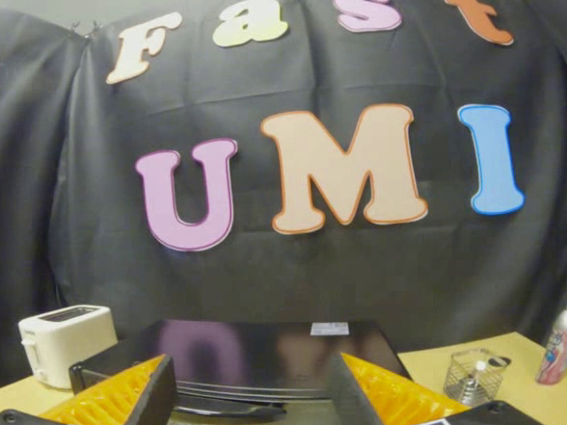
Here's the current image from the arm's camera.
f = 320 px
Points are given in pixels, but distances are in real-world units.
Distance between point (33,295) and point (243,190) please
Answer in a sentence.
The distance separating point (33,295) and point (243,190) is roughly 728 mm.

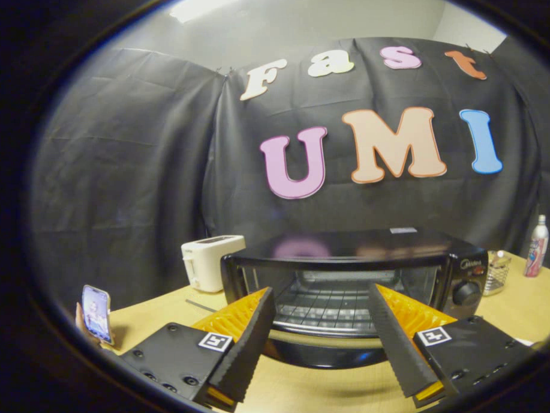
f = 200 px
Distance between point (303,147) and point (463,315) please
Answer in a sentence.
The distance separating point (303,147) and point (463,315) is roughly 772 mm.

